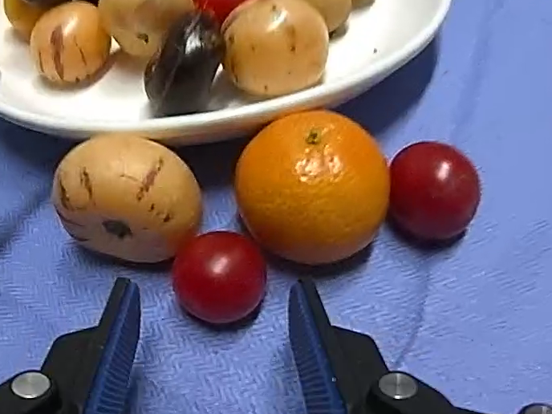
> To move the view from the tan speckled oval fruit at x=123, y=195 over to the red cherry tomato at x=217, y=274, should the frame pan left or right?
right
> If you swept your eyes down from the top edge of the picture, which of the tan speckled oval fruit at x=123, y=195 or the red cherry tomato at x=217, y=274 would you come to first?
the tan speckled oval fruit
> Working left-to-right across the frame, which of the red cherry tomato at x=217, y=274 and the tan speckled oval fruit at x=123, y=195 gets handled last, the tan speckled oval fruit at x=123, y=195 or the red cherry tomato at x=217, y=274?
the red cherry tomato
